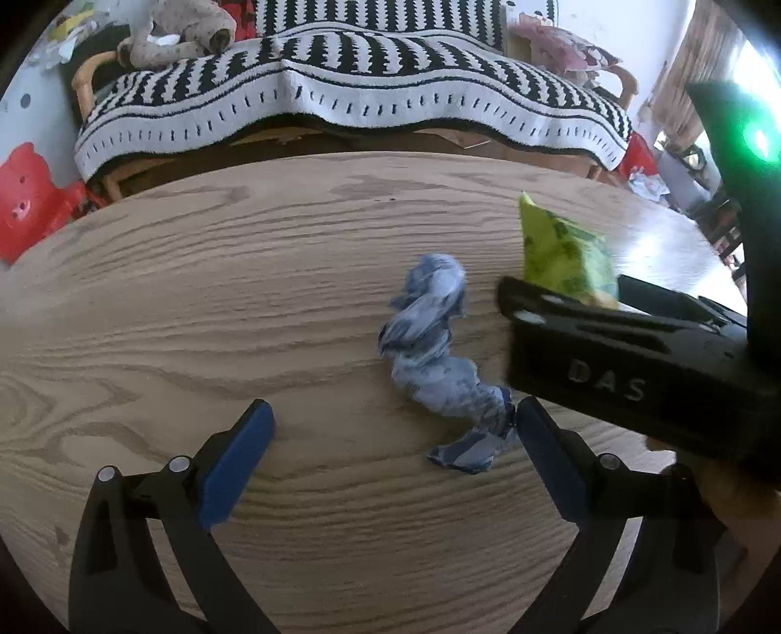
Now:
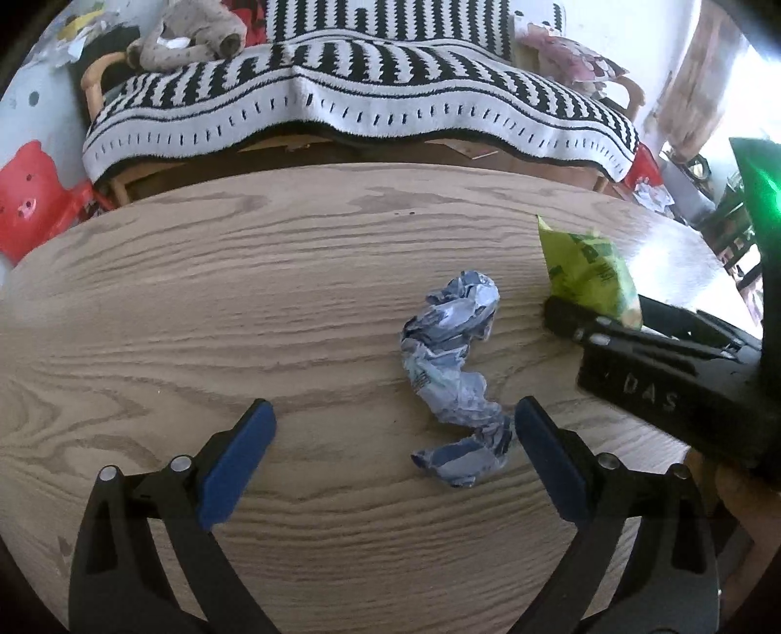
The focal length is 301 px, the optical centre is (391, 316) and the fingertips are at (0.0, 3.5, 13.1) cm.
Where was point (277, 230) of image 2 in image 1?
[261, 219]
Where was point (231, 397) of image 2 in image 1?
[216, 379]
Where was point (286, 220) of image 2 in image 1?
[269, 209]
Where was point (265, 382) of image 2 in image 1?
[246, 365]
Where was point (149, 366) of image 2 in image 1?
[138, 353]
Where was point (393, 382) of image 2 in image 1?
[369, 363]
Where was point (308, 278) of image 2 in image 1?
[288, 264]
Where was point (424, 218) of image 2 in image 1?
[403, 204]
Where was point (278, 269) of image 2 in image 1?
[260, 257]
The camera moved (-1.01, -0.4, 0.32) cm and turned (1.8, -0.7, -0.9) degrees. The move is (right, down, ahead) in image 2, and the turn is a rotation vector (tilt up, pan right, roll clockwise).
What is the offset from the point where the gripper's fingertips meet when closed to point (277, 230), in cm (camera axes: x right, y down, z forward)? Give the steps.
In image 1: (261, 219)
Lens distortion: too large to triangulate
Estimated depth ~ 17.3 cm
Right of the camera ~ -7.1 cm
Down from the camera ~ -5.4 cm
From the fingertips = (right, down, depth) - fingertips = (-7.1, -5.4, 17.3) - (0.0, 3.5, 13.1) = (-7.1, -8.9, 4.2) cm
Would the fingertips close on that exact spot? no
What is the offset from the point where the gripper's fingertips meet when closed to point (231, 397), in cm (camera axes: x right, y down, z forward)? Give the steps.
In image 1: (216, 379)
Lens distortion: too large to triangulate
Estimated depth ~ 11.7 cm
Right of the camera ~ -7.2 cm
Down from the camera ~ 3.6 cm
From the fingertips = (right, down, depth) - fingertips = (-7.2, 3.6, 11.7) - (0.0, 3.5, 13.1) = (-7.2, 0.1, -1.4) cm
Would the fingertips close on that exact spot? no
